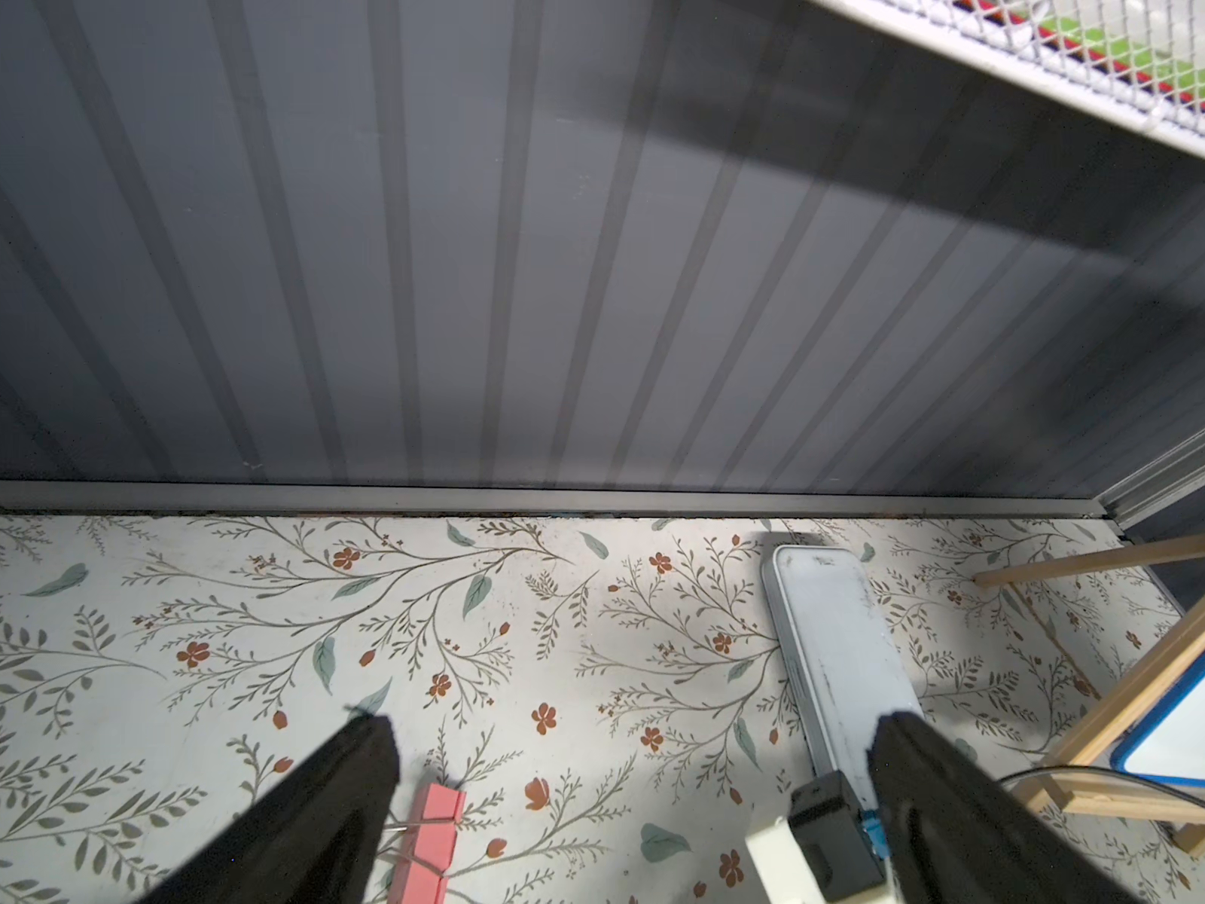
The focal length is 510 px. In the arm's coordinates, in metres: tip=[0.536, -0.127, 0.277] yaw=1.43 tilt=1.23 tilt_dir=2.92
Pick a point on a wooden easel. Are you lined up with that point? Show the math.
Wooden easel: pixel (1166, 661)
Where the gripper would land if lowered straight down: (518, 882)
Error right in the image: about 0.347 m
Error up in the image: about 0.089 m
Image right, in the arm's axes = (cos(yaw), sin(yaw)) = (cos(1.43), sin(1.43)) = (0.140, 0.990)
Image up, in the arm's axes = (-sin(yaw), cos(yaw)) = (-0.990, 0.140)
Move = error right * image right + error up * image up = 0.347 * (0.140, 0.990) + 0.089 * (-0.990, 0.140) = (-0.040, 0.356) m
Target = tip + move = (0.536, -0.127) + (-0.040, 0.356) = (0.496, 0.229) m
Distance to move = sqrt((-0.040)^2 + 0.356^2) = 0.358 m
Lined up (within 0.02 m)? 0.358 >= 0.02, so no
